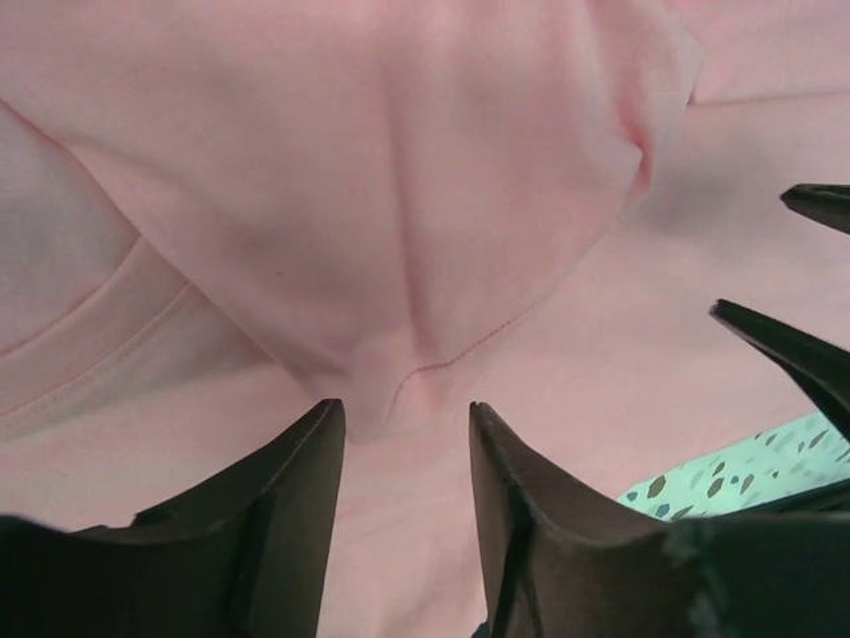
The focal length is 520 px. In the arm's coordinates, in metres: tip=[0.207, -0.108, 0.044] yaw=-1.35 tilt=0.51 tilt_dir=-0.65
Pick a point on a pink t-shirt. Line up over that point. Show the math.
Pink t-shirt: pixel (384, 200)
Where the gripper would land: (366, 345)
Offset right in the picture ~ 0.008 m
Offset up in the picture ~ 0.050 m
Picture right, in the arm's axes = (cos(yaw), sin(yaw)) = (cos(-1.35), sin(-1.35)) = (0.219, -0.976)
Picture up, in the arm's axes = (-sin(yaw), cos(yaw)) = (0.976, 0.219)
Move = offset right * picture right + offset up * picture up = 0.008 * (0.219, -0.976) + 0.050 * (0.976, 0.219) = (0.051, 0.003) m
Goal = tip + move = (0.207, -0.108) + (0.051, 0.003) = (0.258, -0.105) m
Length of the move = sqrt(0.051**2 + 0.003**2) = 0.051 m
Already lined up (within 0.02 m)? 0.051 >= 0.02, so no
